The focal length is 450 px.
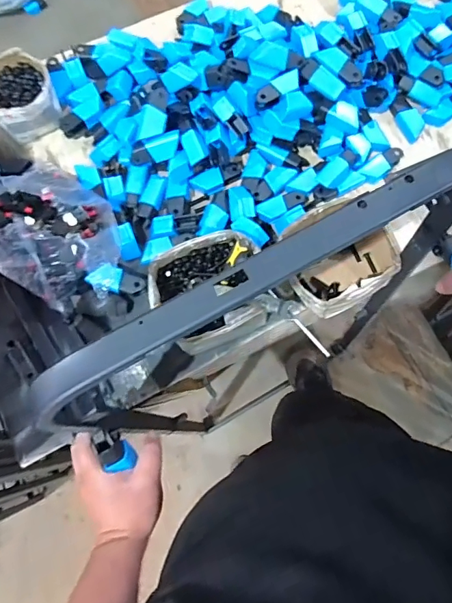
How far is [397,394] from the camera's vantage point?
1.379m

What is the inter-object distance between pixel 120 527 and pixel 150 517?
3.2 cm

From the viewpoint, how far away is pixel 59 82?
749 mm

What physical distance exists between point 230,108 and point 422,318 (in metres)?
1.002

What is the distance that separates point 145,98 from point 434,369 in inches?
45.65

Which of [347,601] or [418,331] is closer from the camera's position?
[347,601]

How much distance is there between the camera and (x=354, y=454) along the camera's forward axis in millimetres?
386

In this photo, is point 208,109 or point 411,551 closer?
point 411,551

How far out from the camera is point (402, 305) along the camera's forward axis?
1.389 metres

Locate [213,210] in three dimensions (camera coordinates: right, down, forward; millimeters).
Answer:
(-20, -143, 685)

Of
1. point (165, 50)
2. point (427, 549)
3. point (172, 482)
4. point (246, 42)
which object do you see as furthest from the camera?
point (172, 482)

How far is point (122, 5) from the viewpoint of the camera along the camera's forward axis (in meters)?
1.809

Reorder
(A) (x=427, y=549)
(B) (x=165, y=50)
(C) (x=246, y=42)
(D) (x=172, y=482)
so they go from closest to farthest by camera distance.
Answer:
(A) (x=427, y=549) → (C) (x=246, y=42) → (B) (x=165, y=50) → (D) (x=172, y=482)

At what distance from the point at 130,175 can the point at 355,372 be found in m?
0.974

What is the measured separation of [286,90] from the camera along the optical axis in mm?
636

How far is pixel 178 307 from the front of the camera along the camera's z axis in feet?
1.221

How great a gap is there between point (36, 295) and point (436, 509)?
57.9 centimetres

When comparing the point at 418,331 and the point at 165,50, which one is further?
the point at 418,331

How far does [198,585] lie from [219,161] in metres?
0.538

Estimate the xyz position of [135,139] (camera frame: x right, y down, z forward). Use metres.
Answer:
(-0.140, -0.253, 0.681)

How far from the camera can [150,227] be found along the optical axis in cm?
70.0

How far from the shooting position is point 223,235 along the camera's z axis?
62.9 centimetres

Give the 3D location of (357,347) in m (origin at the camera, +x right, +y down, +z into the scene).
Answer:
(0.408, 0.137, 1.392)
